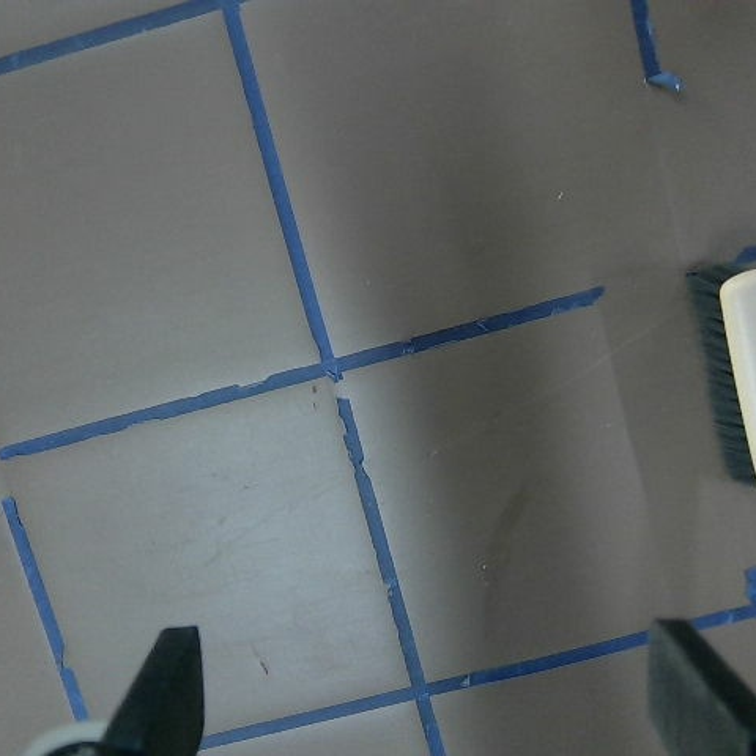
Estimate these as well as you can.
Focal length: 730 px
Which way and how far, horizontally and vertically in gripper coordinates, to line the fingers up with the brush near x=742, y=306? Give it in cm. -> right by 20.3, then up by 7.0
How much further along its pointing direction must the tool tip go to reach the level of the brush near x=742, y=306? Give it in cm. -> 27.0
